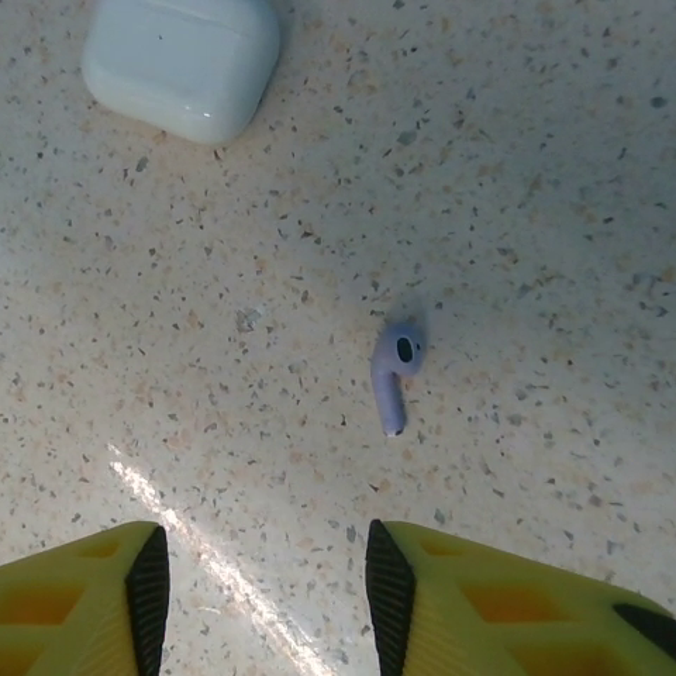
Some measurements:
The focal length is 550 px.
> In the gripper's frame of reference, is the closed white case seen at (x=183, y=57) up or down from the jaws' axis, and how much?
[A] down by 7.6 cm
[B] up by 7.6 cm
[B]
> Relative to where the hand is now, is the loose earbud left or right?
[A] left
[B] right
[B]
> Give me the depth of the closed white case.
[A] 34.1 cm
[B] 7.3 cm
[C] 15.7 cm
[C]
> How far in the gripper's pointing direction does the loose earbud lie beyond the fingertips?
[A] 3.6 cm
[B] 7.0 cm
[B]
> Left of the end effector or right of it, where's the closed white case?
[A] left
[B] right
[A]
